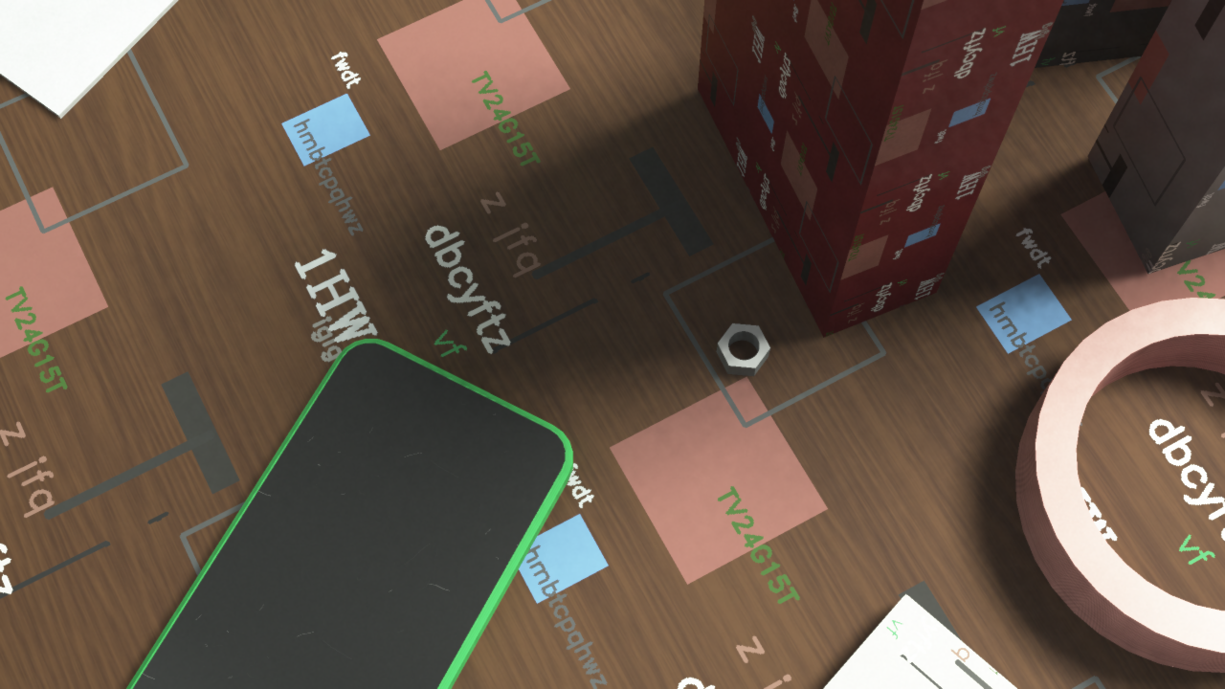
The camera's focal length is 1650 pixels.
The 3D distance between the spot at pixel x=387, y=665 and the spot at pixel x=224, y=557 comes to 5.3 cm.
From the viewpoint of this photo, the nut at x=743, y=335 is 46.7 cm away.
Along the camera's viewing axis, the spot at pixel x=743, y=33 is 43.4 cm out.
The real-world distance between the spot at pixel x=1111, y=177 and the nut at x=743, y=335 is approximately 11.8 cm.
